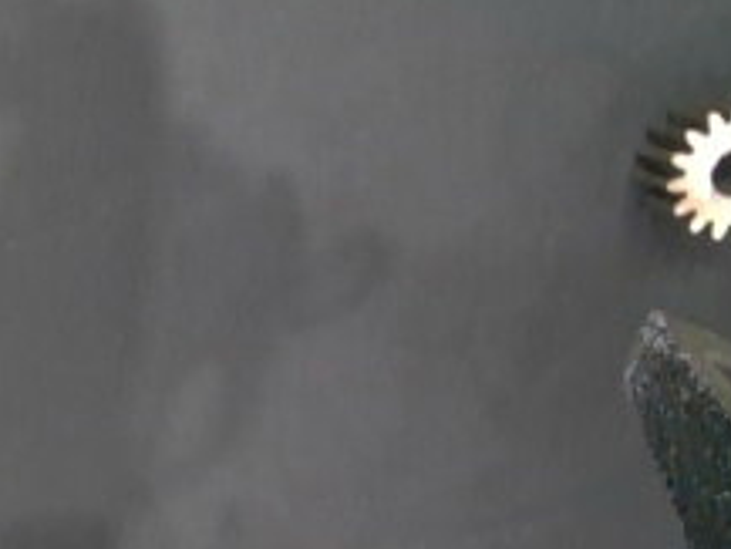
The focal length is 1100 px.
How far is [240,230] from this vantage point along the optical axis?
0.372 meters

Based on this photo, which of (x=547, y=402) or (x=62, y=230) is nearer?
(x=62, y=230)

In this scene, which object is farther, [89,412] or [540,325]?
[540,325]

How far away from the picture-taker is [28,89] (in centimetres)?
34.4

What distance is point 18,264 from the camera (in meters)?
0.357

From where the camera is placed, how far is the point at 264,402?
0.389m

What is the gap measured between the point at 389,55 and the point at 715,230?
119 mm

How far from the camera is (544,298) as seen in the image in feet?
1.316

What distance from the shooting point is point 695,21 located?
388 millimetres

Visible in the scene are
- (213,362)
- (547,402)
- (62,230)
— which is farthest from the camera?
(547,402)

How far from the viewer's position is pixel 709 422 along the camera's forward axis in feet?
0.382

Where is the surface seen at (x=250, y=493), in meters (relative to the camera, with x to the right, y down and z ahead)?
(-0.042, 0.080, 0.398)

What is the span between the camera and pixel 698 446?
118mm

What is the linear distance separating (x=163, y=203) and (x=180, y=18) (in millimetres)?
59

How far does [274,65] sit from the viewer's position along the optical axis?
1.183 feet

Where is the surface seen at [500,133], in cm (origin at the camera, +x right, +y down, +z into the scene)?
(4.2, -4.6, 38.3)

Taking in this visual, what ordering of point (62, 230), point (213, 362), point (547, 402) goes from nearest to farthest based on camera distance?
point (62, 230) < point (213, 362) < point (547, 402)

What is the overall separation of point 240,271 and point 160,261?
28 mm

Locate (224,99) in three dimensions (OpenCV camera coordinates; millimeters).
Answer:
(-47, -57, 360)

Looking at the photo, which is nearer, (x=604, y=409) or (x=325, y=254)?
(x=325, y=254)

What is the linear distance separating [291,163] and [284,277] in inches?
1.54

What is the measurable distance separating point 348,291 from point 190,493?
93 millimetres

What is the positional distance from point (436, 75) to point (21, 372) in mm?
170
